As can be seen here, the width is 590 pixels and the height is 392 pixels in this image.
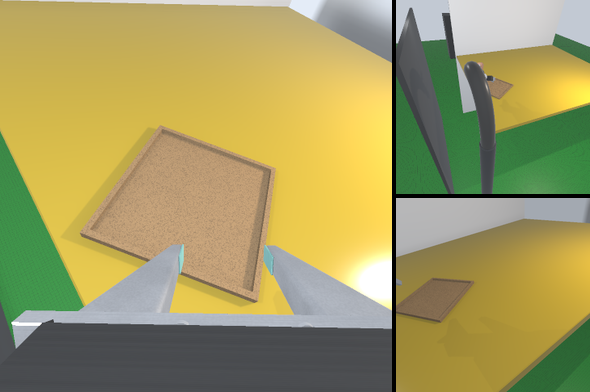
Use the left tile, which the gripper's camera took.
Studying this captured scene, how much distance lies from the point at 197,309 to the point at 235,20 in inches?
40.07

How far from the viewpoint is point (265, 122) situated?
49.2 centimetres

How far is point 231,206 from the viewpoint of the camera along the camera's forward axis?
33.4 cm

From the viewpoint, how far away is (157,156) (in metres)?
0.366

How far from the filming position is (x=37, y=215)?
1235 millimetres

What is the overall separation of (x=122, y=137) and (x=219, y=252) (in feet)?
0.801

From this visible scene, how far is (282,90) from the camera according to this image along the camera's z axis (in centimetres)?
59.7

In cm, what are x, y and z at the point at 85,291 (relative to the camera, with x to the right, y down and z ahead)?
(-11.4, 9.8, 23.9)

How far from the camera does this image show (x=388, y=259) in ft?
1.099

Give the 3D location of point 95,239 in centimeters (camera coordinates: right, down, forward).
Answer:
(-11.6, 5.0, 26.5)

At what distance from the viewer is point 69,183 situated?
31.0 cm

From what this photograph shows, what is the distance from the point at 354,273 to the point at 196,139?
311 mm

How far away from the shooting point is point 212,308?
25.1 cm

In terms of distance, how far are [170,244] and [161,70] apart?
17.19 inches

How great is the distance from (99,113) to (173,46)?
1.192 ft

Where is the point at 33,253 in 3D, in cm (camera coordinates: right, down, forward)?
(-78.4, 27.7, 112.2)

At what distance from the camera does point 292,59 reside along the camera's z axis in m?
0.743
